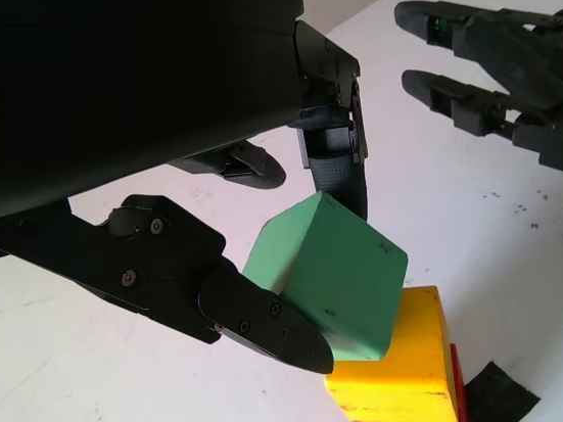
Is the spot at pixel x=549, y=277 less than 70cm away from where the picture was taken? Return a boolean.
true
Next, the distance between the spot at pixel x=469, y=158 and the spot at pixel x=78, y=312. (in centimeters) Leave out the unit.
39.2
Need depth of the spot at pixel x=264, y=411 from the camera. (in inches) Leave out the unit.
10.2
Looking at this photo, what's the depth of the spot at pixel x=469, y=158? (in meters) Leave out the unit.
0.356
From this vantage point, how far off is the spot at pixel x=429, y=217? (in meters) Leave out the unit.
0.330
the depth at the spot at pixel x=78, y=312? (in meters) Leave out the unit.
0.384
